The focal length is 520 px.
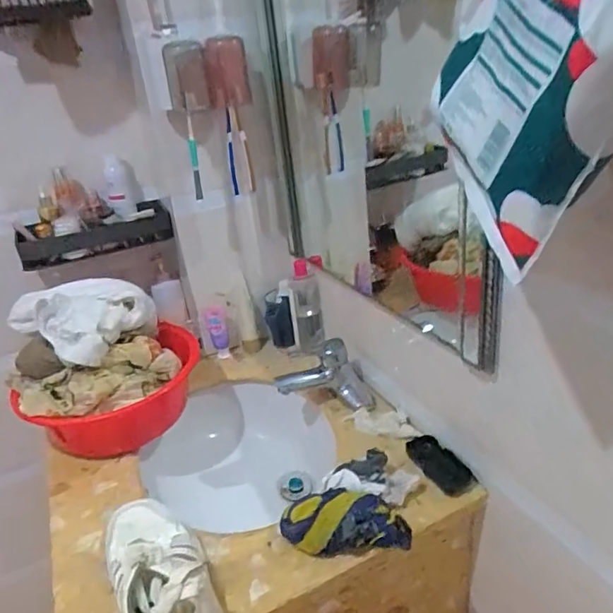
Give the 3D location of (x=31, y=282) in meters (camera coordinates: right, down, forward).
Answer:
(-0.536, -0.047, 1.006)

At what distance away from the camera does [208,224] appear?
3.393ft

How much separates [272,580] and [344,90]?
2.852ft

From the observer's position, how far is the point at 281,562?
676 mm

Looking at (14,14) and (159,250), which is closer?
(14,14)

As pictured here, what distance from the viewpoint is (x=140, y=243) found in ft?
3.411

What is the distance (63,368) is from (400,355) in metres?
0.603

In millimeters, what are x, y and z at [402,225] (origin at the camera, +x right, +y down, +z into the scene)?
(249, -208, 1331)

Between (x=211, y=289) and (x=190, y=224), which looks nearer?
(x=190, y=224)

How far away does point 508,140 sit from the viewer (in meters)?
0.346

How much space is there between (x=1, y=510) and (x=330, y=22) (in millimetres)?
1405

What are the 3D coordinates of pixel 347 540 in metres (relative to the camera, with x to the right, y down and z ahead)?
(0.052, 0.295, 0.650)

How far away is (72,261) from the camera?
1022mm

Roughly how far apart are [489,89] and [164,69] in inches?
29.49

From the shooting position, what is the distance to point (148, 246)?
3.449 ft

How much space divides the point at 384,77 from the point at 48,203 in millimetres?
894

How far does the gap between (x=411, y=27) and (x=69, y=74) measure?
0.830 meters

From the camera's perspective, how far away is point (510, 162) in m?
0.349

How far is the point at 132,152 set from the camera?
1.095m

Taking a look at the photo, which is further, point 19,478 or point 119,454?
point 19,478

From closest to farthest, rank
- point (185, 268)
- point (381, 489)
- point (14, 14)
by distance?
point (381, 489) < point (14, 14) < point (185, 268)

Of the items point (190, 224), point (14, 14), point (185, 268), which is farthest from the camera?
point (185, 268)

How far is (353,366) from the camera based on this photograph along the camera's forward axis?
100.1 centimetres
